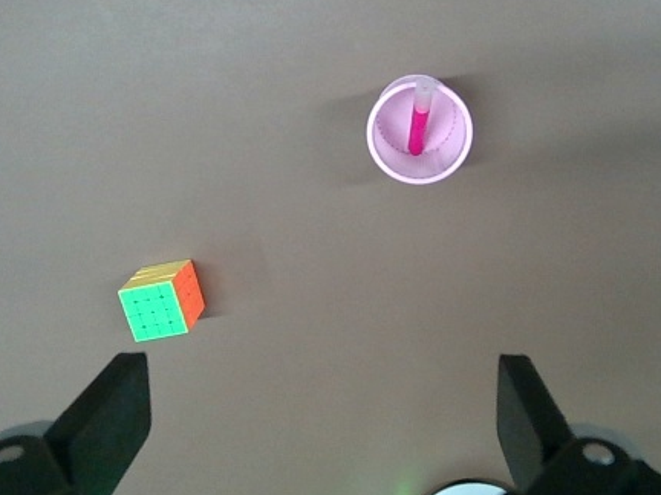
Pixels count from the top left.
To point the jaws dead-on at the pink marker at (426, 84), how much should they move horizontally and vertically in the gripper's frame?
right 6.3 centimetres, up 10.1 centimetres
To point the jaws dead-on at the pink cup at (439, 161), how much should they move horizontally and vertically in the gripper's frame?
right 8.4 centimetres, up 3.3 centimetres
How far is the pink marker at (426, 84) in front of your fingers, counting only the gripper's forward direction?
approx. 33.5 centimetres
Along the approach vector, what's the offset from the TCP to the pink cup at (439, 161)?
approx. 40.1 centimetres
